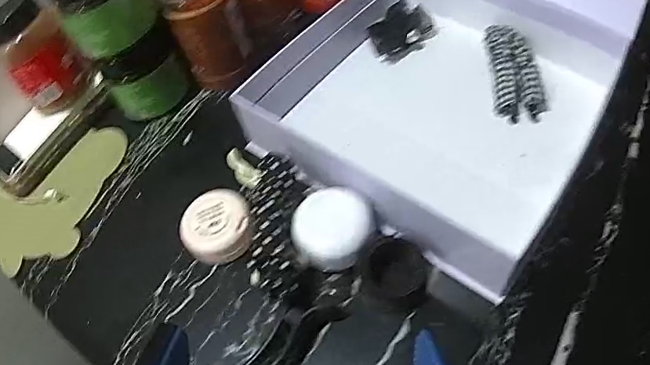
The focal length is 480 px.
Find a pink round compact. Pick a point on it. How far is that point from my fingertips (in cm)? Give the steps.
Where the fingertips would meet: pixel (309, 335), depth ≈ 13.1 cm
Pink round compact: pixel (216, 233), depth ≈ 32.2 cm
Forward = object depth - fingertip depth = 32.2 - 13.1 = 19.1 cm
Right of the fingertips ≈ -6.3 cm
Down from the fingertips ≈ -1.9 cm
Distance = sqrt(forward^2 + right^2 + down^2) = sqrt(19.1^2 + (-6.3)^2 + (-1.9)^2) = 20.2 cm
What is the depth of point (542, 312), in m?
0.269
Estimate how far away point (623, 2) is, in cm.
27.5
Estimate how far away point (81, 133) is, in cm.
43.3
